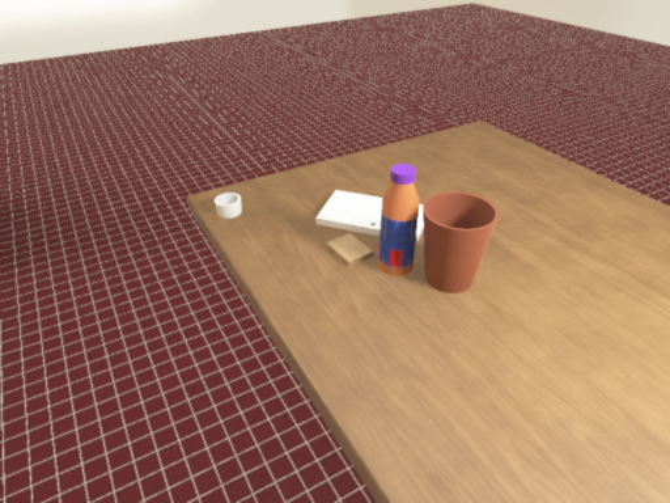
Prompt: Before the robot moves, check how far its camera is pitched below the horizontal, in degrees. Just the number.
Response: 36

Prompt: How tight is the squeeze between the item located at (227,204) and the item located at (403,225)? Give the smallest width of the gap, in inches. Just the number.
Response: 9.8

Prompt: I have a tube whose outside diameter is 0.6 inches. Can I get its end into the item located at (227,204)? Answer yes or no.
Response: yes

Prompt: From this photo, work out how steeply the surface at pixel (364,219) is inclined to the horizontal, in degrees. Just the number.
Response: 1

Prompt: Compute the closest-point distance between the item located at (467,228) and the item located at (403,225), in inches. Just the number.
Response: 0.2

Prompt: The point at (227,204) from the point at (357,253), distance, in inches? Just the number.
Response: 9.1

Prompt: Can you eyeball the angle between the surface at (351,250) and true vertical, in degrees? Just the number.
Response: 90

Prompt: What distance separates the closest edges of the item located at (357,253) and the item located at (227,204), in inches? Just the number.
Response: 6.7

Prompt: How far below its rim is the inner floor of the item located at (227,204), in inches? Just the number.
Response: 0.7

